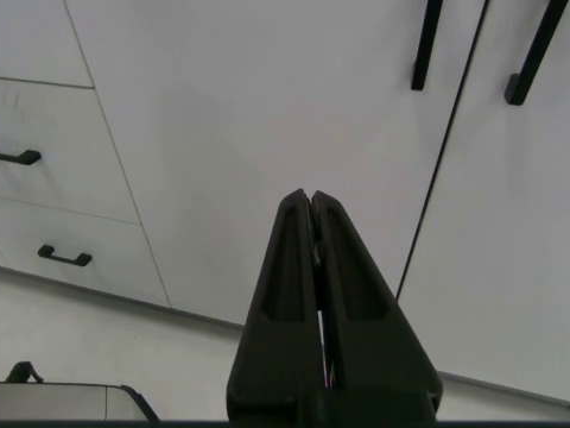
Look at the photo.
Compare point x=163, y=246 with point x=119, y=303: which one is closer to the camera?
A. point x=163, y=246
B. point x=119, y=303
A.
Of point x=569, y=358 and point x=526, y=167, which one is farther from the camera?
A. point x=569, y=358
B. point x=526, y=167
A.
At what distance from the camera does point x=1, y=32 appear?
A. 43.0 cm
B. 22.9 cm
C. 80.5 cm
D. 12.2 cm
A.
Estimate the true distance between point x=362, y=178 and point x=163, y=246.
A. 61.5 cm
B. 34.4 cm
B.
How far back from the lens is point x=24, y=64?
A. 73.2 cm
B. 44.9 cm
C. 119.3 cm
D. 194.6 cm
B.
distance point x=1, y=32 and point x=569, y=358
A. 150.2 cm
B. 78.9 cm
B.
